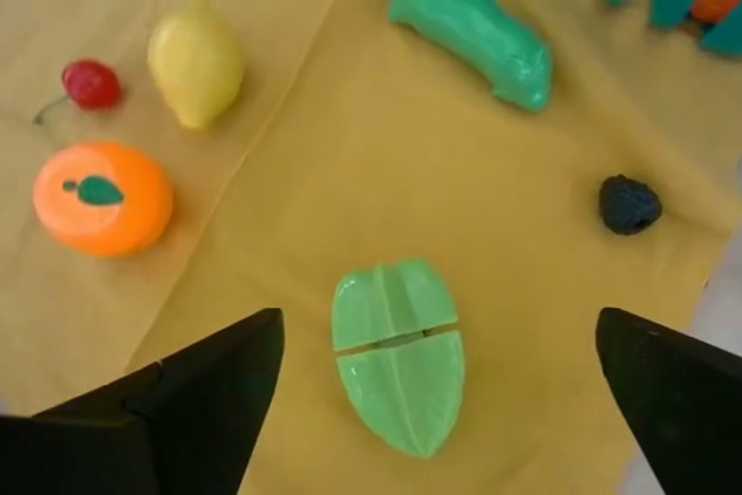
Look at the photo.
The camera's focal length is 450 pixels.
[request] With 100 mm more along my pointing direction, would I still be short of the green star fruit near (x=400, y=359)? Write 1 for yes and 0 for no.
[reply] 0
[request] can u tell if the yellow cloth near (x=355, y=179) is left or right of gripper
[reply] left
[request] how much further does the gripper need to advance to be level with the yellow cloth near (x=355, y=179)
No need to be exact.
[reply] 123 mm
[request] what's the side-to-side gap from the fingers to the green star fruit near (x=400, y=359)
No need to be exact.
[reply] left 5 mm
[request] Vertically, in the gripper's view, how far is the green star fruit near (x=400, y=359) from the jaws' center line? No need to be exact.
[reply] down 44 mm
